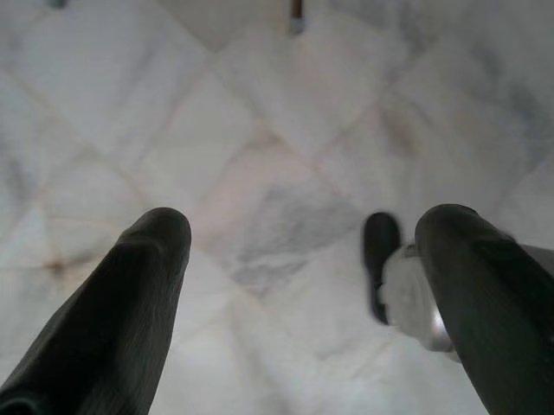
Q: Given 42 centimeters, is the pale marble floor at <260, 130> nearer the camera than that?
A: No
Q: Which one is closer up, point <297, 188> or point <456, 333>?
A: Point <456, 333>
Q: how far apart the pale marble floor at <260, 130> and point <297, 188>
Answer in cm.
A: 12.1 centimeters
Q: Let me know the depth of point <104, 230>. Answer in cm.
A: 64.3 centimeters
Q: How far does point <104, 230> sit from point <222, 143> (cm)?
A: 27.0 centimeters
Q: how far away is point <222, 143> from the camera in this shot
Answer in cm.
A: 62.8 centimeters
